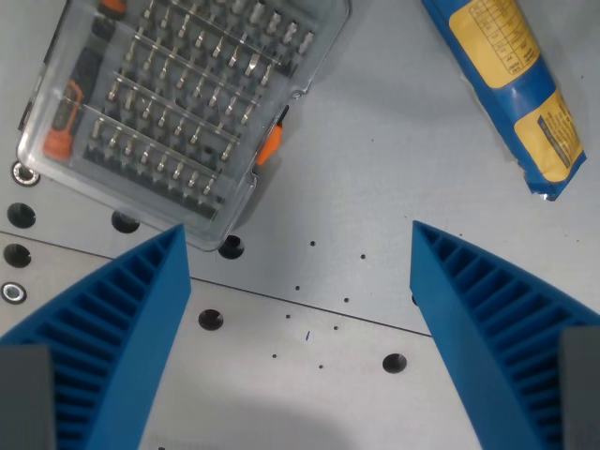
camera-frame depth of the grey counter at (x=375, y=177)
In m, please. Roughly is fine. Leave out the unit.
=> 0.36
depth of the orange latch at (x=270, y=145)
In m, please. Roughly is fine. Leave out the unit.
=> 0.33
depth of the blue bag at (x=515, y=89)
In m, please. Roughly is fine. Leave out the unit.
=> 0.31
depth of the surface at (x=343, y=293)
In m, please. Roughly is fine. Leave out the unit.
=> 0.40
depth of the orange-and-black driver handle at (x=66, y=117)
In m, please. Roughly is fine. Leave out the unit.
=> 0.33
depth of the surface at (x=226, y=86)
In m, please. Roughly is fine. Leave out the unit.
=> 0.32
